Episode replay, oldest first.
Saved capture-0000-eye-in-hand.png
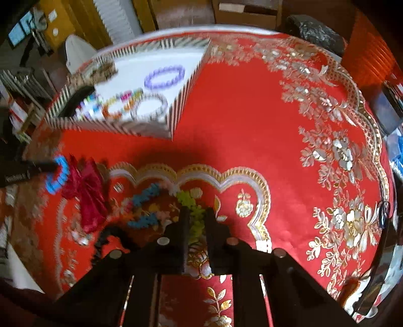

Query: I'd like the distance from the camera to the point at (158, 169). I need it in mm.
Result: It's roughly 162 mm from the lens.
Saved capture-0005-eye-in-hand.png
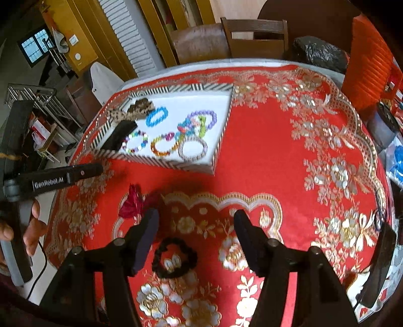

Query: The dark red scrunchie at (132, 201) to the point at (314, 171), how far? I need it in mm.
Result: Close to 313 mm.
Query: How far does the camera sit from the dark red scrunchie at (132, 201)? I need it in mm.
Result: 241 mm.
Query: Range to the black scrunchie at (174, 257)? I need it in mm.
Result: Estimated at 197 mm.
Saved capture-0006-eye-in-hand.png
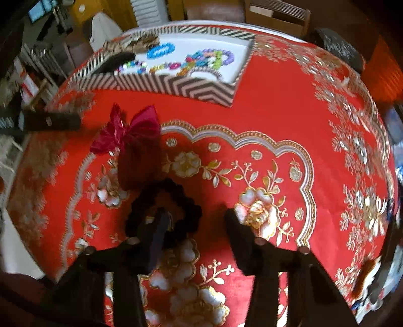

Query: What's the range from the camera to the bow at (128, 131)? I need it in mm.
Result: Its depth is about 143 mm.
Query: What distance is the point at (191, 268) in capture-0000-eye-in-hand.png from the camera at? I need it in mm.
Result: About 122 mm.
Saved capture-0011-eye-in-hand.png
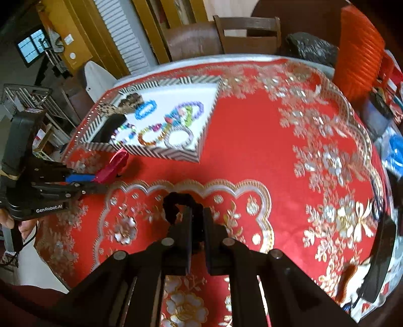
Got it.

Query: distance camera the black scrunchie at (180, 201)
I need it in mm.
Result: Looks like 134 mm.
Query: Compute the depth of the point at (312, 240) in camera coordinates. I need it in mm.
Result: Estimated at 145 mm.
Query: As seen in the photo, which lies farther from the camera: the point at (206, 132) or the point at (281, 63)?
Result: The point at (281, 63), it's more distant.
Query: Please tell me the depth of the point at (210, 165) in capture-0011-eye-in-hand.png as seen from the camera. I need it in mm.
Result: About 238 mm.
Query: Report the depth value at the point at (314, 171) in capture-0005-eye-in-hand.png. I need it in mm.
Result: 204 mm.
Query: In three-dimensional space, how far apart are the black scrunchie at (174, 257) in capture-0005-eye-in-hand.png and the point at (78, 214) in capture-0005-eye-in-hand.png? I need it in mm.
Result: I'd say 261 mm.
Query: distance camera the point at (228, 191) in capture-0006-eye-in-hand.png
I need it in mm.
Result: The camera is 137 mm from the point at (228, 191) in capture-0006-eye-in-hand.png.
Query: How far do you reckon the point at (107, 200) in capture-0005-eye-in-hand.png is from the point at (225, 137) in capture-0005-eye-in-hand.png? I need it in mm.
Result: Estimated: 267 mm.
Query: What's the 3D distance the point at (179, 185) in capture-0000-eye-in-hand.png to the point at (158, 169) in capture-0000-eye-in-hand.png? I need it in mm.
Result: 30 mm or so.
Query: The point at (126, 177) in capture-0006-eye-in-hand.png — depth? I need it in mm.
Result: The depth is 135 mm.
